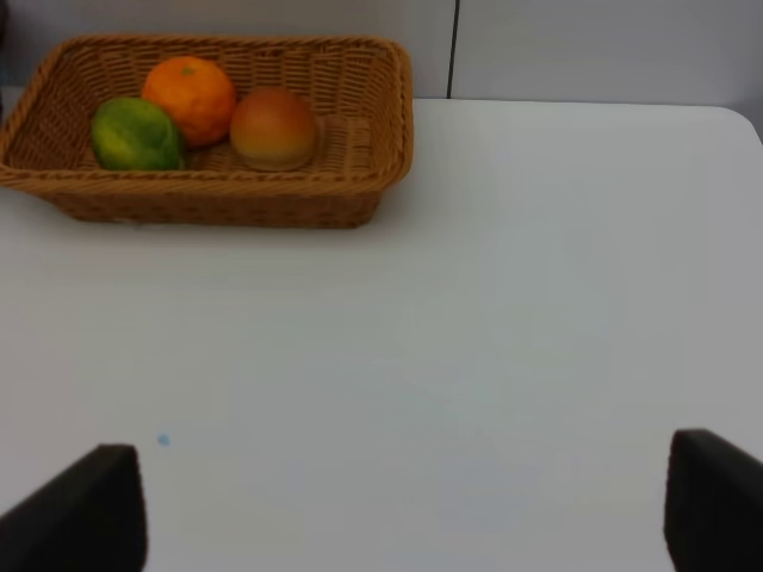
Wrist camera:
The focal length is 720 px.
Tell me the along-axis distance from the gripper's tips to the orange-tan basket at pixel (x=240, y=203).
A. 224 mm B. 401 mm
B
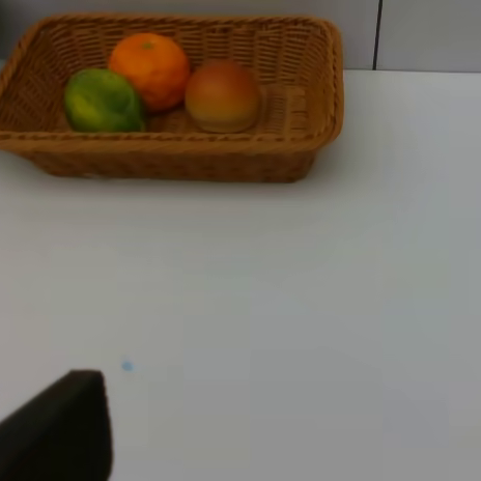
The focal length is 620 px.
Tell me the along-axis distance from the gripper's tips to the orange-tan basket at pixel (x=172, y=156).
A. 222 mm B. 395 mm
B
